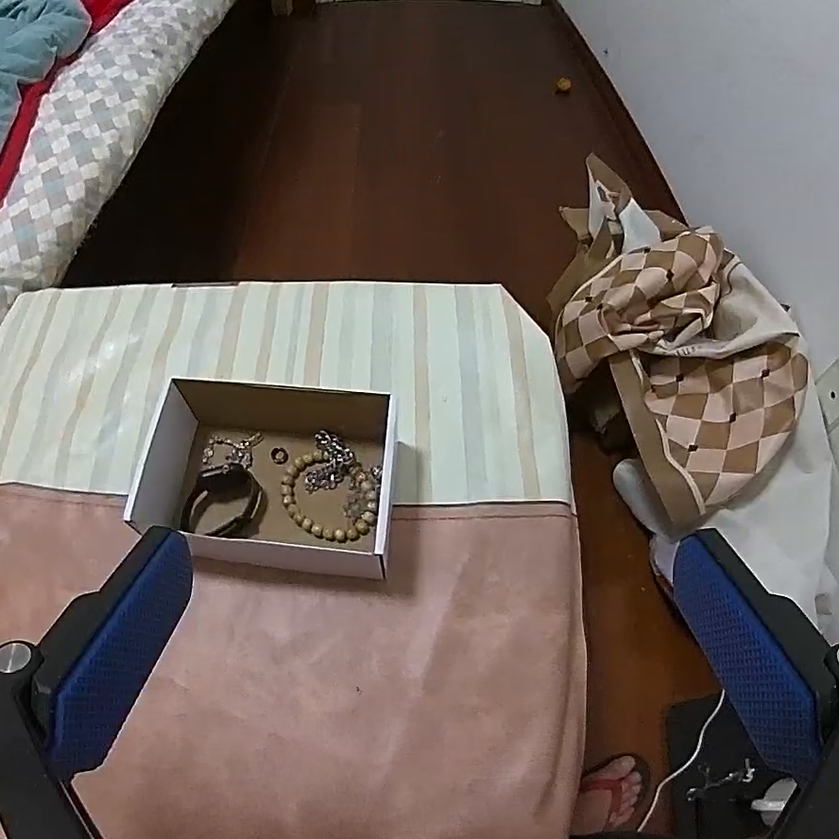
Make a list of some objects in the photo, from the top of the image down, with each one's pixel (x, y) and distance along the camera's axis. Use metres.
- brown checkered fabric bag: [710, 374]; 0.799 m
- white cardboard box: [187, 411]; 0.448 m
- black wristband: [225, 481]; 0.425 m

